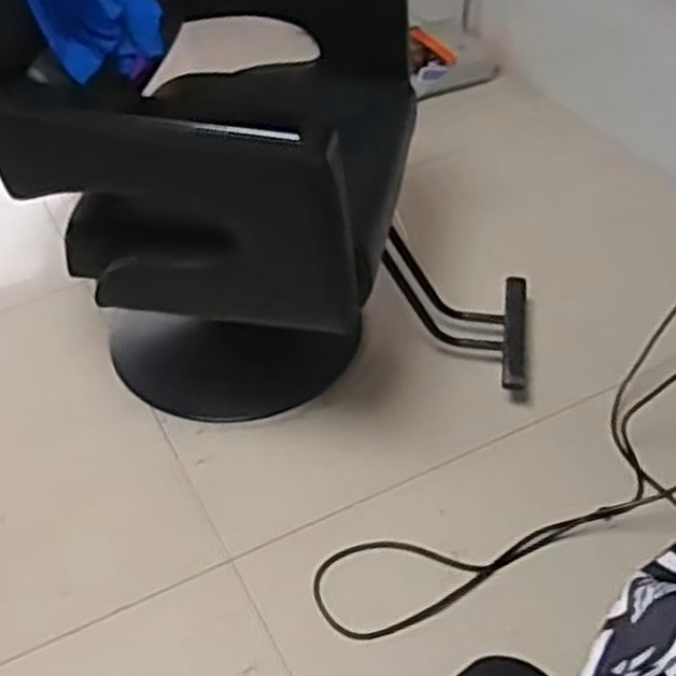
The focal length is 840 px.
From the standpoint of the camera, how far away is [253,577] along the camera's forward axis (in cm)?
123.1

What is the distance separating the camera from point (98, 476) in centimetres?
141.3

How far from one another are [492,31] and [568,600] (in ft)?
4.73

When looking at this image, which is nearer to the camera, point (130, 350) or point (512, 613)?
point (512, 613)

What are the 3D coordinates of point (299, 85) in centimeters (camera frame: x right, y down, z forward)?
(-7.4, -44.1, 150.5)

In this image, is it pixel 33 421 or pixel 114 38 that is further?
pixel 33 421

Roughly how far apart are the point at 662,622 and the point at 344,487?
88.1cm

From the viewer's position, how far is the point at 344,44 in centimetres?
147.1

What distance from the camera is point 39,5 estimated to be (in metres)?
1.08

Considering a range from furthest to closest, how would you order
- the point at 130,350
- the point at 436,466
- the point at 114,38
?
the point at 130,350 > the point at 436,466 > the point at 114,38

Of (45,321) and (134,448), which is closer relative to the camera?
(134,448)

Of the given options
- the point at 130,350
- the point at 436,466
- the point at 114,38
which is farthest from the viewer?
the point at 130,350

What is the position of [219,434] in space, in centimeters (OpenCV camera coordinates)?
(-21.1, 16.9, 144.7)

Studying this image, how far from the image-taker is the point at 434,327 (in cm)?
148.4

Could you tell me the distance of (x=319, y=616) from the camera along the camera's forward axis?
3.944 feet

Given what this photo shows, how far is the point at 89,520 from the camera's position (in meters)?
1.35

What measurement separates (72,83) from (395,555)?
81.9 centimetres

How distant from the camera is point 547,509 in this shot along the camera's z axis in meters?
1.32

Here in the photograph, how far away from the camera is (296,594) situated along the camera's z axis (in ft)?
4.00

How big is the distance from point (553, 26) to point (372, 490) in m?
1.27

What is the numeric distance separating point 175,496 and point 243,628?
0.909 ft

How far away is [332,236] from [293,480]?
0.46 metres

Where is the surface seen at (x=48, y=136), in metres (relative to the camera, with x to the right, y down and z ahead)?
(-0.393, -0.271, 1.114)
